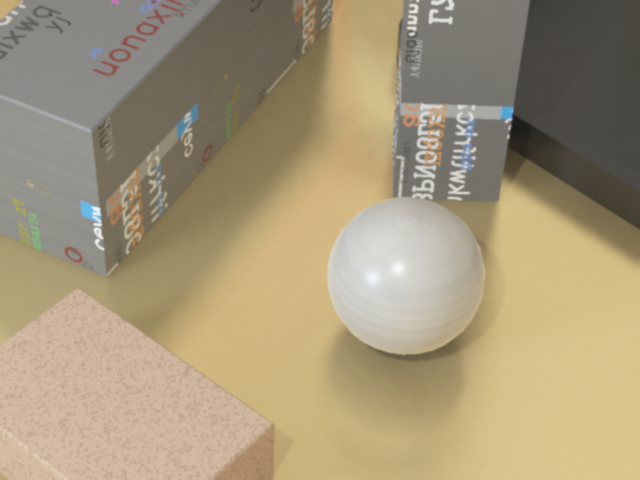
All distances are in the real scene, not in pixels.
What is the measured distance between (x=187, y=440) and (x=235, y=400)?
0.022 m

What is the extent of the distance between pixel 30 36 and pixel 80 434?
16.0 centimetres

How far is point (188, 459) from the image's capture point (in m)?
0.482

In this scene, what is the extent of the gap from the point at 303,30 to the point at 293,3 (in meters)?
0.023

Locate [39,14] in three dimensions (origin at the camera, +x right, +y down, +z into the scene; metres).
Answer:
(-0.106, -0.086, 0.571)

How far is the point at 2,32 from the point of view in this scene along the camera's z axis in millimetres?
563

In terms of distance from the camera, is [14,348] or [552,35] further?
[552,35]

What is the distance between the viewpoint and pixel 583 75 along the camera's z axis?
2.194 ft

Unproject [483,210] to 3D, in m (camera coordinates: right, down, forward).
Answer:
(0.066, -0.012, 0.610)

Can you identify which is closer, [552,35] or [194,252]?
[194,252]

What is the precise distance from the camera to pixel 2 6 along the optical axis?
27.48 inches

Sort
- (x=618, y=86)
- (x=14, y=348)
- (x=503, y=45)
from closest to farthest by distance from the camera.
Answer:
(x=14, y=348) → (x=503, y=45) → (x=618, y=86)

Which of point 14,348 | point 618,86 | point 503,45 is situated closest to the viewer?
point 14,348

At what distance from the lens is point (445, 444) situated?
526 mm

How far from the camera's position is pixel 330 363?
0.551 m

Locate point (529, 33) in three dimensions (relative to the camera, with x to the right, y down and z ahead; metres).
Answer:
(0.096, -0.095, 0.689)

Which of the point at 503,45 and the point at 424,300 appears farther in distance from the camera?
the point at 503,45

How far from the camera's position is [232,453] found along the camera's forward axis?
484 mm

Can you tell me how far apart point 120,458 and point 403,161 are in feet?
0.599

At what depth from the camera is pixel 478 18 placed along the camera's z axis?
0.548 m

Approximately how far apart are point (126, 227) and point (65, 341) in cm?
7.4

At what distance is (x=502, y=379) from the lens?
0.548 m

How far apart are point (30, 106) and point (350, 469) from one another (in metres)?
0.170
